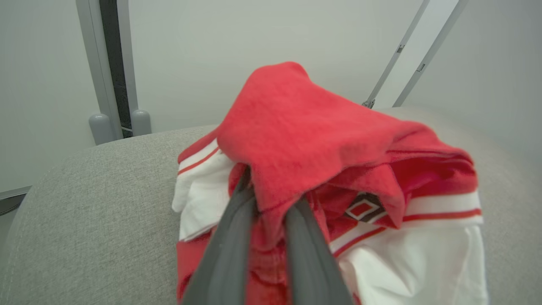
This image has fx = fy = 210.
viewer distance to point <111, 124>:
47 cm
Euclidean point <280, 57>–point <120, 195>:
55 cm
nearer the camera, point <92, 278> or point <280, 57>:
point <92, 278>
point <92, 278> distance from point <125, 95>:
43 cm
